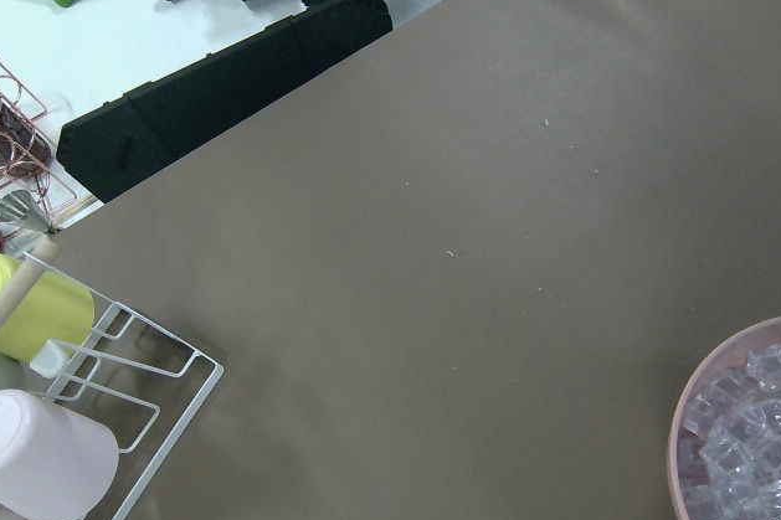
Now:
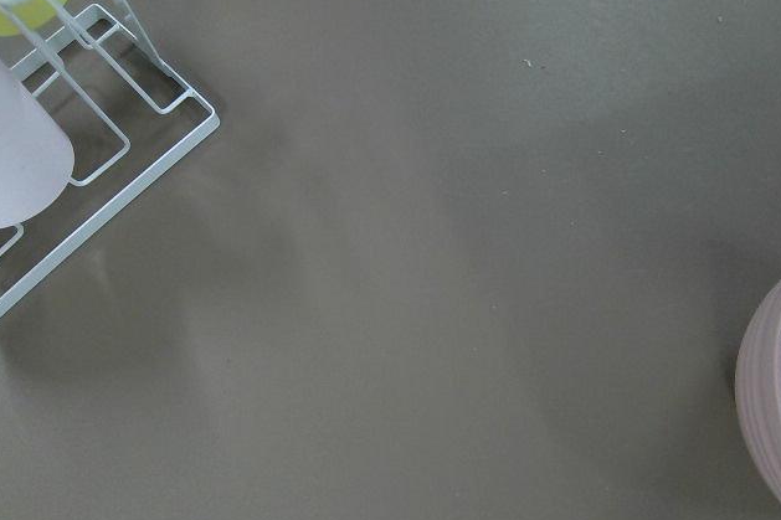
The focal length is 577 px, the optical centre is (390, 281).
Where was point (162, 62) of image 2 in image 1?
[171, 335]
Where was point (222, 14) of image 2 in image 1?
[210, 280]
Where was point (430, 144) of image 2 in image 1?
[388, 342]
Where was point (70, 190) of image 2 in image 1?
[121, 459]
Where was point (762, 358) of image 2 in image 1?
[670, 483]
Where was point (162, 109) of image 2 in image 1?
[177, 374]
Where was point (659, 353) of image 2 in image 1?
[619, 474]
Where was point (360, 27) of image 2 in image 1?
[315, 261]
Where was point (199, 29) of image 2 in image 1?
[195, 297]
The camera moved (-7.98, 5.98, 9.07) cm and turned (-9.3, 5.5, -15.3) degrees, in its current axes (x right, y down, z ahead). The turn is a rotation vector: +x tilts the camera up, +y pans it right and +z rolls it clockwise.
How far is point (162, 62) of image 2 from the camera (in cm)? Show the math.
Match in image 1: (171, 335)
Lens distortion: small
Corrected for the turn = (171, 335) rotated by (9.3, -5.5, 15.3) degrees = (110, 172)
Parallax in y = 172 − 62 = 110 px
Pixels from centre = 172 − 281 = -109 px
Depth = (focal length × move down − pixels from centre × move ahead) / parallax = (577 × 5.98 − (-109) × 9.07) / 110 = (3450.46 − (-988.63)) / 110 = 4439.09 / 110 = 40.4 cm
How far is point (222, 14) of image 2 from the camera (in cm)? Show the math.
Match in image 1: (210, 280)
Lens distortion: small
Corrected for the turn = (210, 280) rotated by (9.3, -5.5, 15.3) degrees = (163, 127)
Parallax in y = 127 − 14 = 113 px
Pixels from centre = 127 − 281 = -154 px
Depth = (focal length × move down − pixels from centre × move ahead) / parallax = (577 × 5.98 − (-154) × 9.07) / 113 = (3450.46 − (-1396.78)) / 113 = 4847.24 / 113 = 42.9 cm
